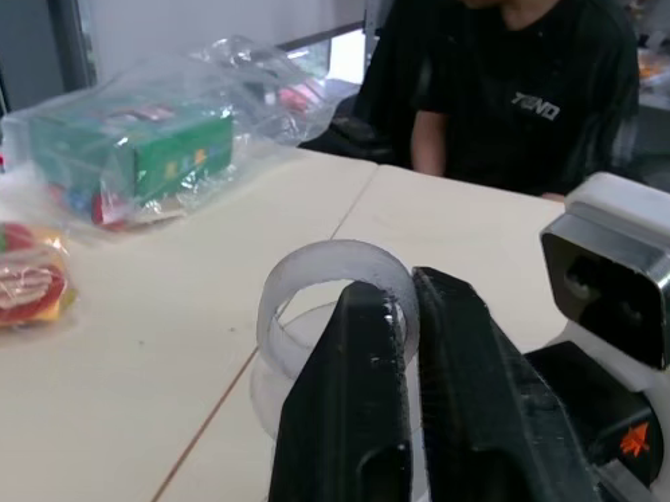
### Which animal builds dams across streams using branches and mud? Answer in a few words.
The beaver

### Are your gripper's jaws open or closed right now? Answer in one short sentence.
My gripper's jaws are nearly closed, with the edge of a translucent ring between them.

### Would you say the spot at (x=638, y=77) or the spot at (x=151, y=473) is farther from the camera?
spot at (x=638, y=77)

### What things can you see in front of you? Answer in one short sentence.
I can see a translucent white ring, a green box in a clear plastic bag, a smaller bag of colourful items, a pale table, a camera and a person in a black shirt.

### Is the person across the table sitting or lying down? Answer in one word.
Sitting

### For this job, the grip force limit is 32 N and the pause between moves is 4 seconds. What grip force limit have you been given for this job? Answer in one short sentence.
The grip force limit is 32 N.

